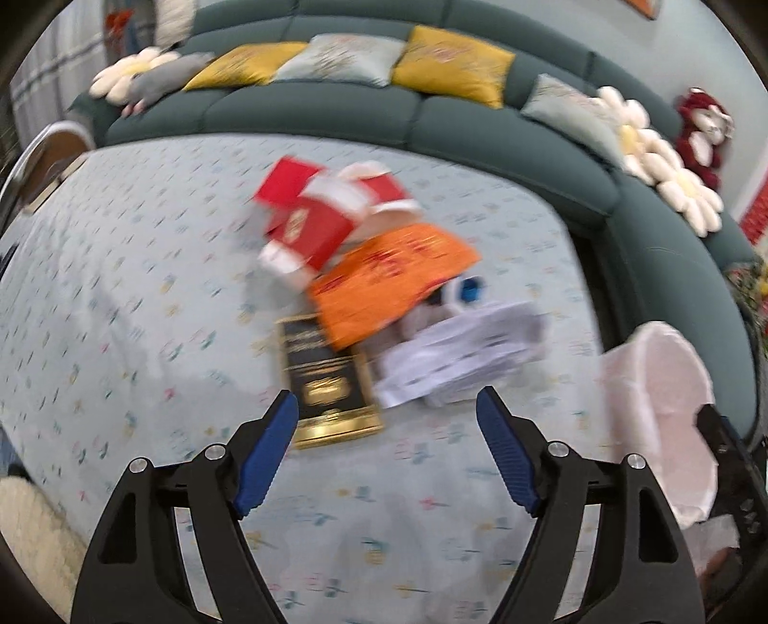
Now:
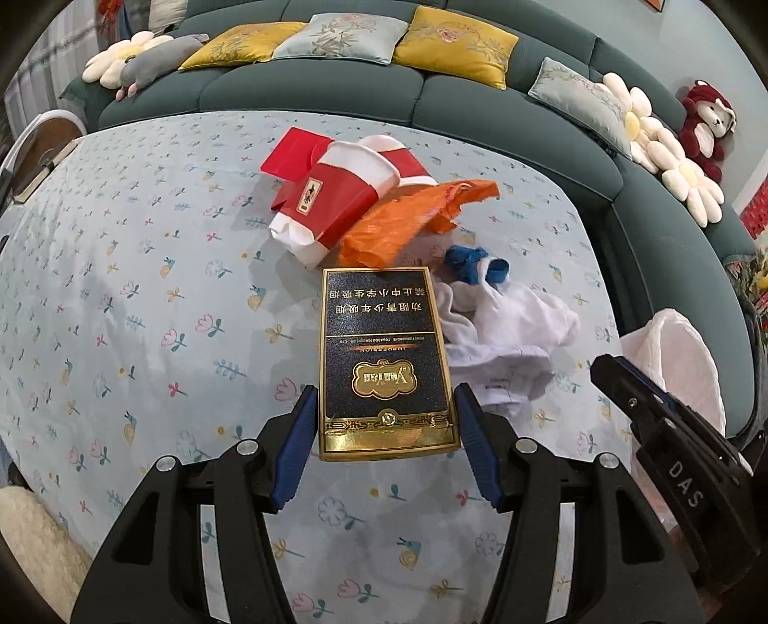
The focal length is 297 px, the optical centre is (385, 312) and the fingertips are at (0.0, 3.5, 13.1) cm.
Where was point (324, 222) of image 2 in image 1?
[307, 249]
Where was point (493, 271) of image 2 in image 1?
[469, 289]
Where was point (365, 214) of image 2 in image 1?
[346, 240]
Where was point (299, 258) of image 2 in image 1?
[287, 280]
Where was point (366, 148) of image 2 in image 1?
[348, 177]
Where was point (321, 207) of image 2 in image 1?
[305, 235]
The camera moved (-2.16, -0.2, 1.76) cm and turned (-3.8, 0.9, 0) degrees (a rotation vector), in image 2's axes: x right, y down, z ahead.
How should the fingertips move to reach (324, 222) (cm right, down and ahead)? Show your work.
In image 1: (307, 249)
Lens distortion: too large to triangulate
Depth by eye ≈ 18.1 cm
Right of the camera ≈ -3.9 cm
Down from the camera ≈ -5.7 cm
Offset = (right, down, depth) - fingertips = (-3.9, -5.7, 18.1) - (0.0, 3.5, 13.1) = (-3.9, -9.2, 5.0) cm
Between the fingers? no
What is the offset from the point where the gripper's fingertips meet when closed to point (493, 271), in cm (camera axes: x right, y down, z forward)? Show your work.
In image 1: (469, 289)
Lens distortion: too large to triangulate
Depth by eye ≈ 22.1 cm
Right of the camera ≈ 8.5 cm
Down from the camera ≈ -3.2 cm
Offset = (right, down, depth) - fingertips = (8.5, -3.2, 22.1) - (0.0, 3.5, 13.1) = (8.5, -6.7, 9.0) cm
Between the fingers? no
